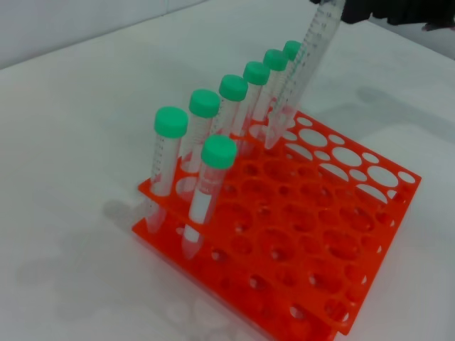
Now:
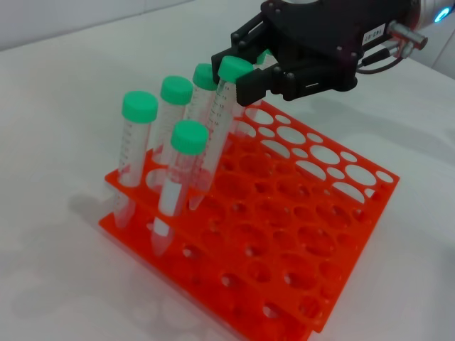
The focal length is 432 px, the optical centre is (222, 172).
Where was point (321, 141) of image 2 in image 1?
[343, 142]
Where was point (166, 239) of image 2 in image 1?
[196, 244]
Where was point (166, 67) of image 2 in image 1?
[187, 70]
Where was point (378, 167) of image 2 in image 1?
[400, 167]
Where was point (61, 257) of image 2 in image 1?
[98, 262]
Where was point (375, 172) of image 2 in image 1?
[397, 173]
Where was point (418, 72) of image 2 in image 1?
[439, 64]
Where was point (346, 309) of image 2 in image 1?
[370, 308]
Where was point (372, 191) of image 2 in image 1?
[394, 192]
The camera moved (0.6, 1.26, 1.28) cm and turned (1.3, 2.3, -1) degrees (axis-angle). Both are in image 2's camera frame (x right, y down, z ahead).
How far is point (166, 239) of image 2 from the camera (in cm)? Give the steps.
Same point in image 1: (196, 244)
Lens distortion: small
Without the rotation = (196, 244) rotated by (-1.3, -2.3, 1) degrees = (177, 254)
Parallax in y = 254 - 239 = 15 px
Pixels from centre = 254 - 172 = 82 px
Depth = (focal length * move down - pixels from centre * move ahead) / parallax = (432 * 1.26 - 82 * 1.28) / 15 = (544.32 - 104.96) / 15 = 439.36 / 15 = 29.3 cm
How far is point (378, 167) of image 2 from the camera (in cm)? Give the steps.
Same point in image 1: (400, 167)
Lens distortion: small
Without the rotation = (400, 167) rotated by (-1.3, -2.3, 1) degrees = (380, 180)
Parallax in y = 180 - 167 = 13 px
Pixels from centre = 180 - 172 = 8 px
Depth = (focal length * move down - pixels from centre * move ahead) / parallax = (432 * 1.26 - 8 * 1.28) / 13 = (544.32 - 10.24) / 13 = 534.08 / 13 = 41.1 cm
